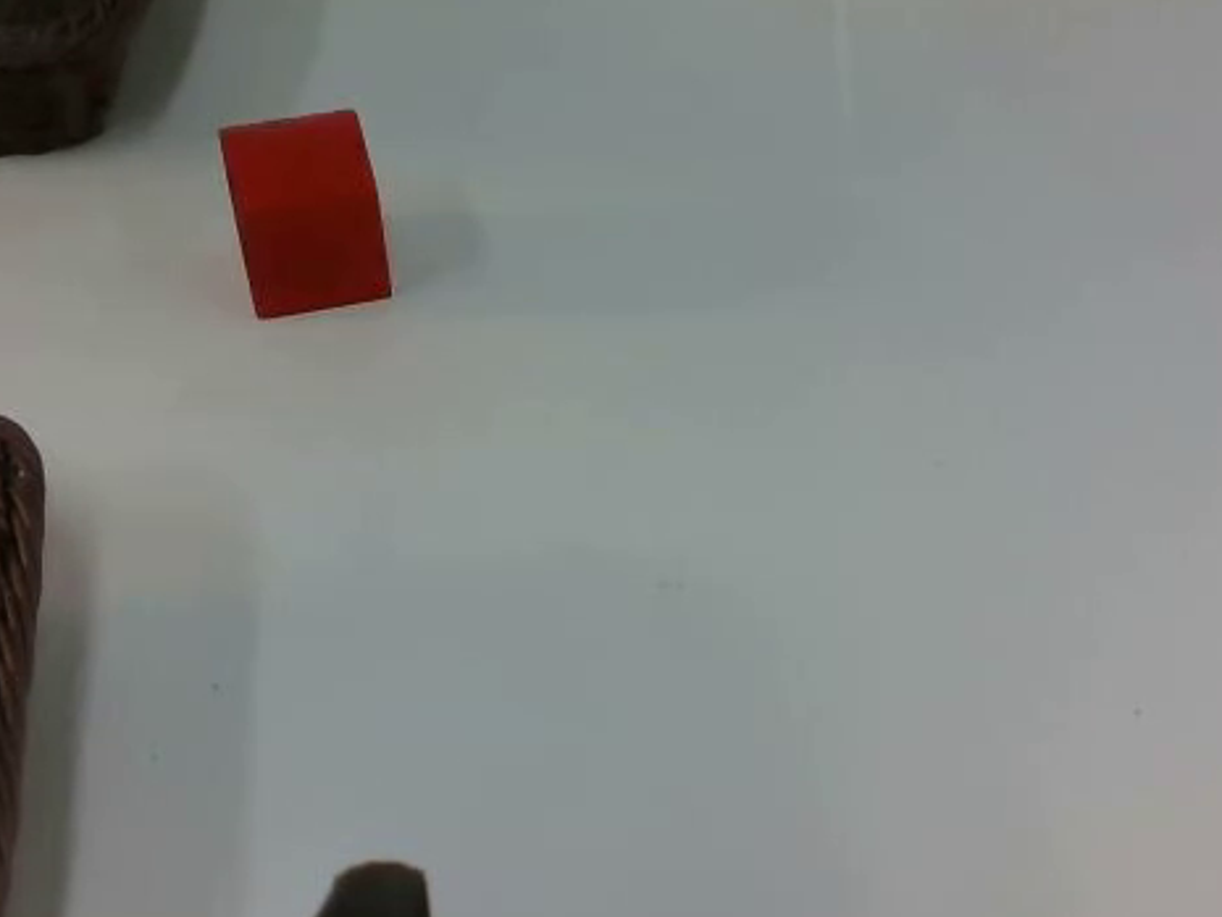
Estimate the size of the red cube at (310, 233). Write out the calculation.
Physical size ≈ 6.5 cm
Edges: (289, 119), (324, 308)
Size in pixels = √((324 - 289)² + (308 - 119)²) = 192 px
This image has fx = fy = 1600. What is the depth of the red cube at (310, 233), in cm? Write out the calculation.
Depth = focal length × physical size / size in pixels = 1600 × 6.5 / 192 = 54.2 cm
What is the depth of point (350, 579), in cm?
49.0
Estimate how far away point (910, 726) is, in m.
0.45
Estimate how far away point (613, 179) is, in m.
0.61
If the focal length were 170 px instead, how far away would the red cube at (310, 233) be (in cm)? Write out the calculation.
Depth = focal length × physical size / size in pixels = 170 × 6.5 / 192 = 5.8 cm
